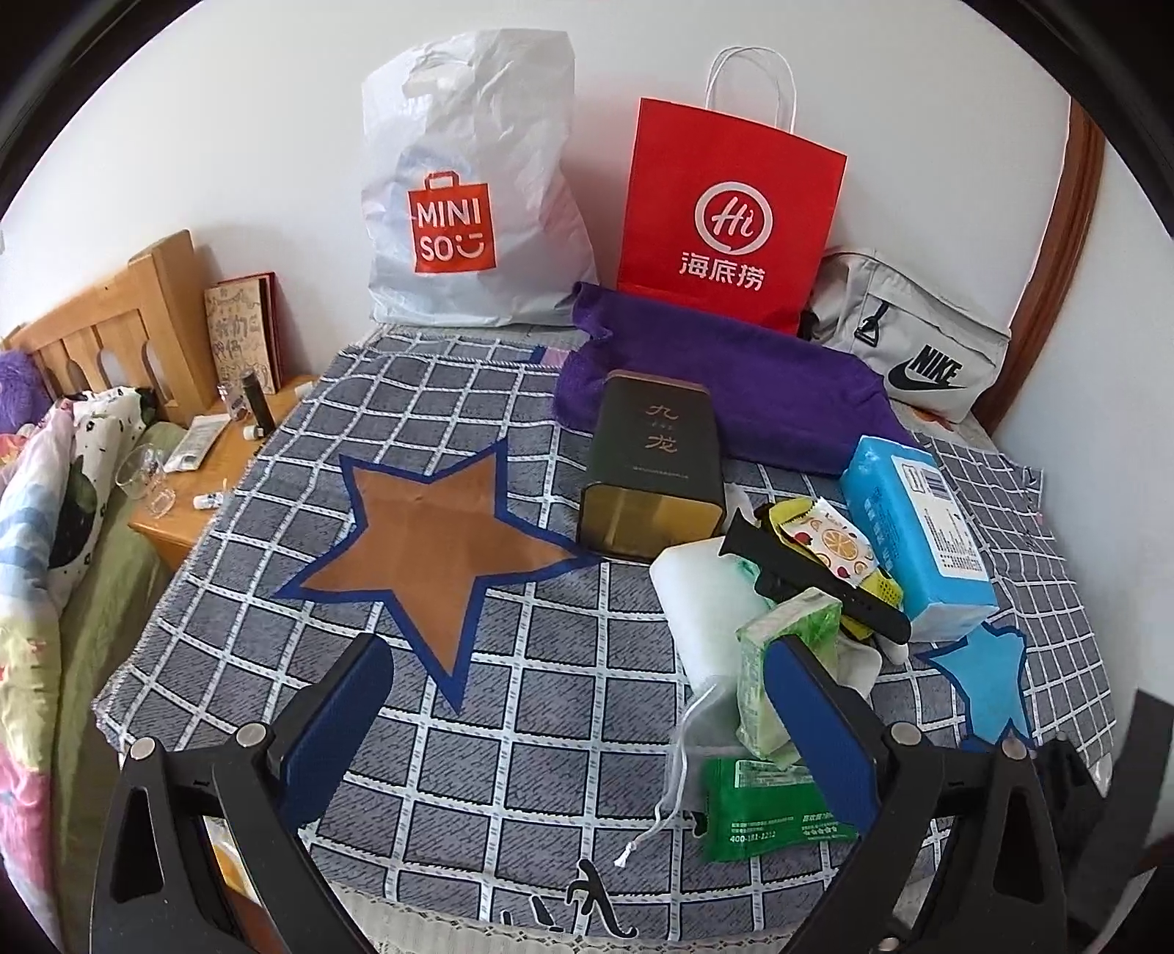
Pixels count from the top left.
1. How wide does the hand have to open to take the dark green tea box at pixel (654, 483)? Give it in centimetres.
about 7.6 cm
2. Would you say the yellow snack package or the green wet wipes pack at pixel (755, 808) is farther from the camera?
the yellow snack package
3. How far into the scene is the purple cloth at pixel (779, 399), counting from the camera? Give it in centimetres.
about 42.0 cm
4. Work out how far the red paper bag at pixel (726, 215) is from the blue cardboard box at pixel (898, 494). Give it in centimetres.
about 32.8 cm
